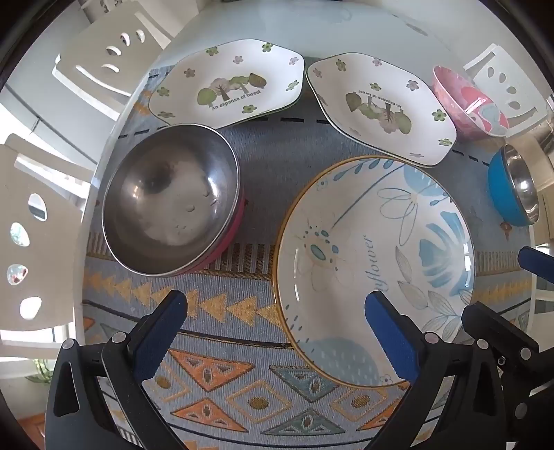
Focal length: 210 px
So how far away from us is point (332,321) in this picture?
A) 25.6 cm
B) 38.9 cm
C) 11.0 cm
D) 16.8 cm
D)
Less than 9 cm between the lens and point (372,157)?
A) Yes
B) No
B)
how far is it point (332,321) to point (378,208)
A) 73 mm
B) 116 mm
B)
